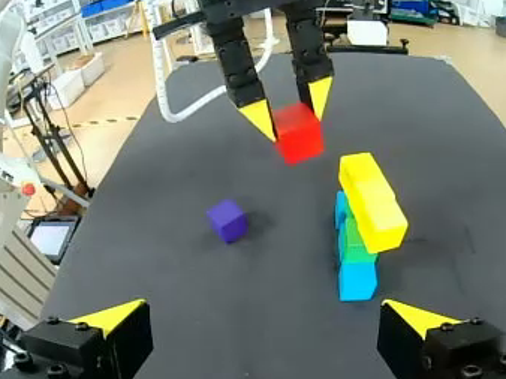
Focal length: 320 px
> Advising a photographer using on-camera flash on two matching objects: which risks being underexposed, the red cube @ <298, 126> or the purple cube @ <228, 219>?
The purple cube.
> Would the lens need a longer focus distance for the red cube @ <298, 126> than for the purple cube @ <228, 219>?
No.
